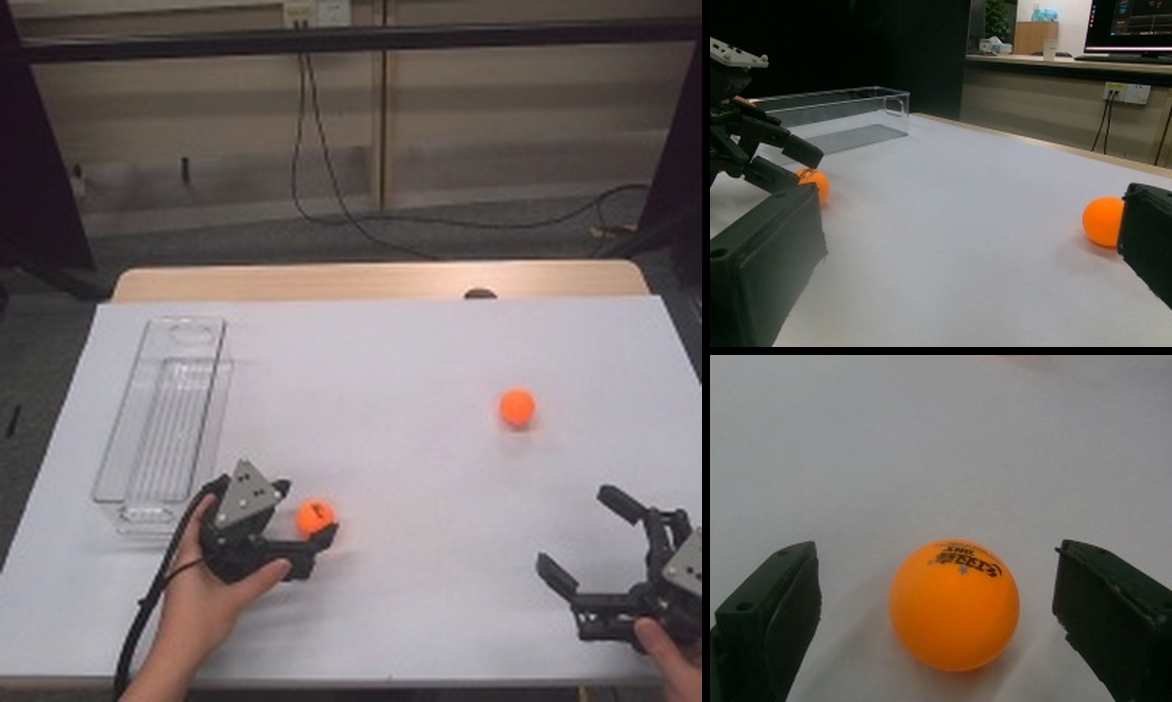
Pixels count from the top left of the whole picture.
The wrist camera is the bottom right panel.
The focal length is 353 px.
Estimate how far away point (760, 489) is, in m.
0.173
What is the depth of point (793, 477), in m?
0.180
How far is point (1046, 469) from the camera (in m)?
0.192
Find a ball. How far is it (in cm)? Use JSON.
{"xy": [956, 605], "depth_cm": 9.4}
